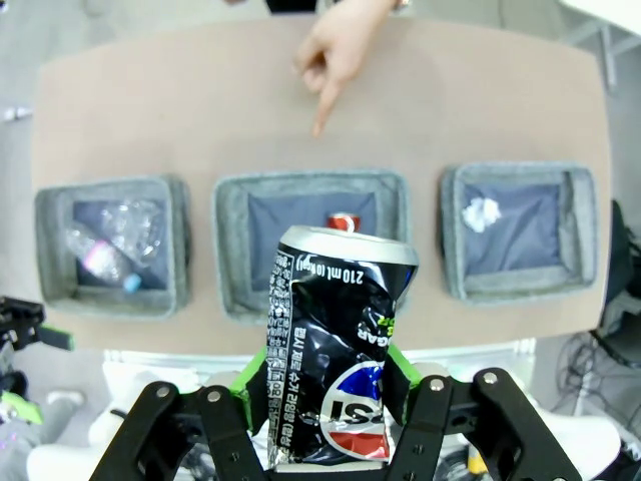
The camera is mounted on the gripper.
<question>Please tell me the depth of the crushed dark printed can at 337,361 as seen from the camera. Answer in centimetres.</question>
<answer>About 10.9 centimetres.</answer>
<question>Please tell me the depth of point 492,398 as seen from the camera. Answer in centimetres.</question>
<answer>About 9.3 centimetres.</answer>
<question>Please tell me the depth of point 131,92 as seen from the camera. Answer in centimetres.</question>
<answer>About 56.4 centimetres.</answer>
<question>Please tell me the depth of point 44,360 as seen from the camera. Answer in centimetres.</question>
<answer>About 160.9 centimetres.</answer>
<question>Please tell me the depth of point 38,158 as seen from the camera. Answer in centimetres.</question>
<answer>About 57.8 centimetres.</answer>
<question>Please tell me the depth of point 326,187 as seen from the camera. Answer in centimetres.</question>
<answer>About 58.1 centimetres.</answer>
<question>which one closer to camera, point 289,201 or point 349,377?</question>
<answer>Point 349,377.</answer>
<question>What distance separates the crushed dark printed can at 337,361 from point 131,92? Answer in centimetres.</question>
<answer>About 65.6 centimetres.</answer>
